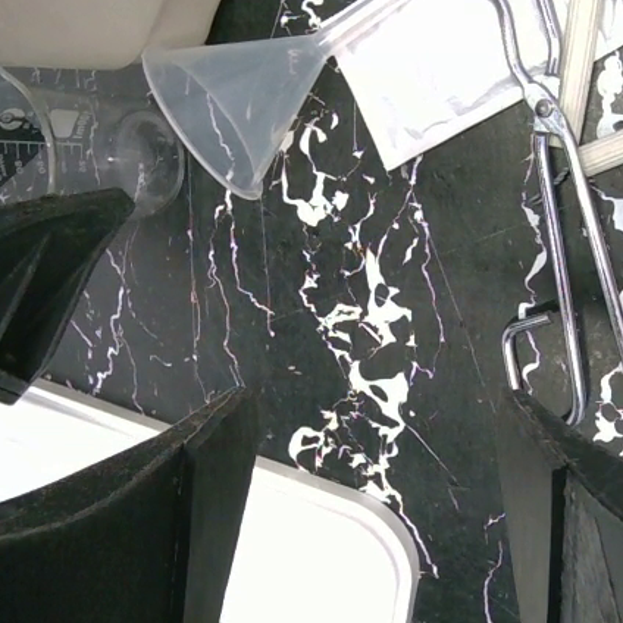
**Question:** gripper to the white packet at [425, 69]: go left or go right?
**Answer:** right

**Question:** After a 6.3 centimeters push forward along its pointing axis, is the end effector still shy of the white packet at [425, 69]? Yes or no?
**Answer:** yes

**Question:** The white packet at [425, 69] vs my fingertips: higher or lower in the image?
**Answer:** higher

